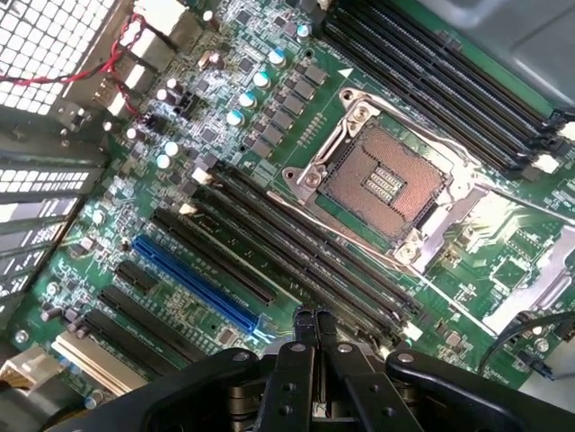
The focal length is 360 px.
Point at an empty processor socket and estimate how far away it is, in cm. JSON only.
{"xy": [387, 180], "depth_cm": 20.6}
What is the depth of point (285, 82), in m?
0.204
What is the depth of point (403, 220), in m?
0.206
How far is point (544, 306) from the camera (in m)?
0.142
